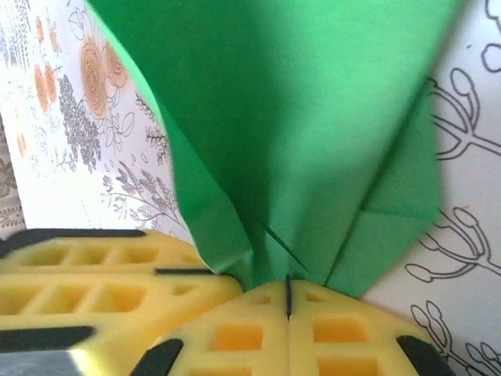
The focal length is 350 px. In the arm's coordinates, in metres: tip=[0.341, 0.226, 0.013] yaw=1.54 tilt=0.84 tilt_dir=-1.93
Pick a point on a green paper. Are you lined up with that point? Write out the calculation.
Green paper: pixel (279, 65)
Where the gripper would land if it went straight down: (296, 293)
Gap right in the picture: about 0.004 m
Gap up in the picture: about 0.060 m
Picture right, in the arm's axes = (cos(yaw), sin(yaw)) = (cos(1.54), sin(1.54)) = (0.031, 1.000)
Picture up, in the arm's axes = (-sin(yaw), cos(yaw)) = (-1.000, 0.031)
Move = gap right * picture right + gap up * picture up = 0.004 * (0.031, 1.000) + 0.060 * (-1.000, 0.031) = (-0.060, 0.006) m
Target = tip + move = (0.341, 0.226) + (-0.060, 0.006) = (0.281, 0.232) m
Length of the move = sqrt((-0.060)^2 + 0.006^2) = 0.060 m
Lined up (within 0.02 m)? 0.060 >= 0.02, so no
